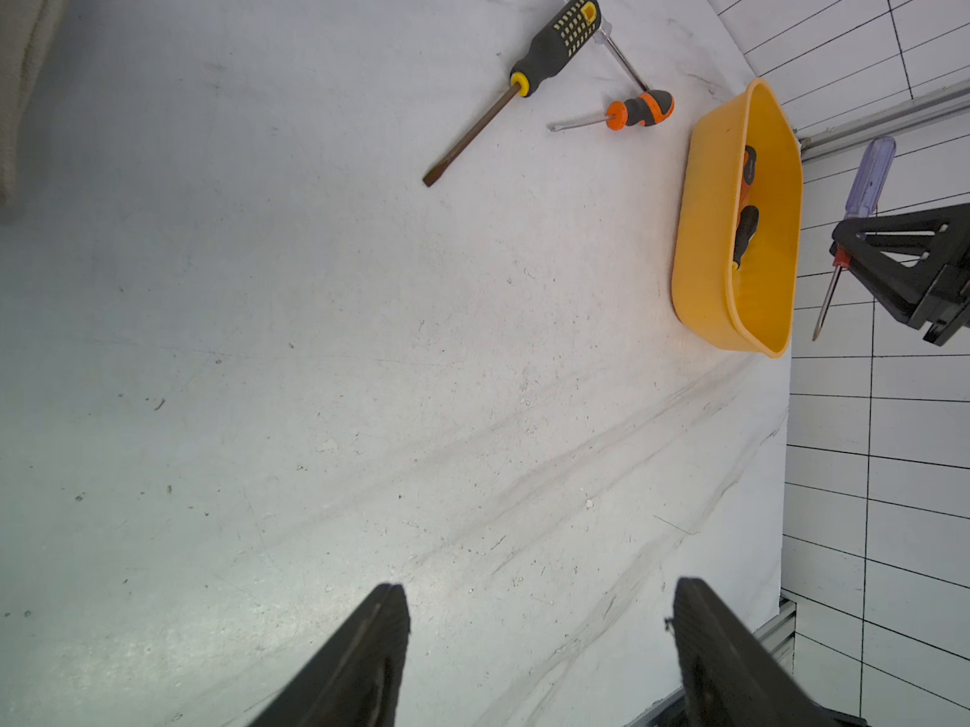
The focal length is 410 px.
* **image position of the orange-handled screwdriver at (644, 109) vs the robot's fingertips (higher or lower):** higher
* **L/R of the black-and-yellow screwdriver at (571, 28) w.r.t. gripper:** right
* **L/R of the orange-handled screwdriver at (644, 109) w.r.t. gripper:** right
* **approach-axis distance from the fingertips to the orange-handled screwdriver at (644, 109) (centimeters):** 33.5
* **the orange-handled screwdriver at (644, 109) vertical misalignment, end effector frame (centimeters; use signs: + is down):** -11.2
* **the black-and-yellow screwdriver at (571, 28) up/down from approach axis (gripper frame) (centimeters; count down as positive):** -15.3
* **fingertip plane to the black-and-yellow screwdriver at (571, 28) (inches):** 11.1
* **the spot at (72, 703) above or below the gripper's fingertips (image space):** below
